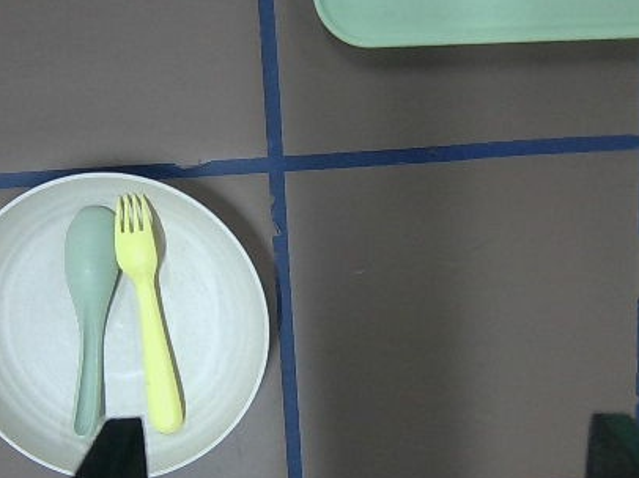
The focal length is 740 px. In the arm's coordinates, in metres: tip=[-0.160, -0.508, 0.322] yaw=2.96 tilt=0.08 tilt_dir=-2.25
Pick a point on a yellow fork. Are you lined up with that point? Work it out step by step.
Yellow fork: pixel (136, 252)
Going straight down, the gripper lands at: (321, 251)
Offset right in the picture: about -0.115 m
Offset up in the picture: about 0.004 m
Picture right, in the arm's axes = (cos(yaw), sin(yaw)) = (cos(2.96), sin(2.96)) = (-0.984, 0.181)
Picture up, in the arm's axes = (-sin(yaw), cos(yaw)) = (-0.181, -0.984)
Move = offset right * picture right + offset up * picture up = -0.115 * (-0.984, 0.181) + 0.004 * (-0.181, -0.984) = (0.112, -0.025) m
Target = tip + move = (-0.160, -0.508) + (0.112, -0.025) = (-0.048, -0.533) m
Length of the move = sqrt(0.112^2 + (-0.025)^2) = 0.115 m
Lined up (within 0.02 m)? 0.115 >= 0.02, so no
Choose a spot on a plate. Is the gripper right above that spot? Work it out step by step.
Plate: pixel (13, 329)
Going straight down, the gripper lands at: (321, 251)
Offset right in the picture: about -0.201 m
Offset up in the picture: about -0.047 m
Picture right, in the arm's axes = (cos(yaw), sin(yaw)) = (cos(2.96), sin(2.96)) = (-0.984, 0.181)
Picture up, in the arm's axes = (-sin(yaw), cos(yaw)) = (-0.181, -0.984)
Move = offset right * picture right + offset up * picture up = -0.201 * (-0.984, 0.181) + (-0.047) * (-0.181, -0.984) = (0.206, 0.010) m
Target = tip + move = (-0.160, -0.508) + (0.206, 0.010) = (0.046, -0.498) m
Length of the move = sqrt(0.206^2 + 0.010^2) = 0.206 m
Lined up (within 0.02 m)? 0.206 >= 0.02, so no
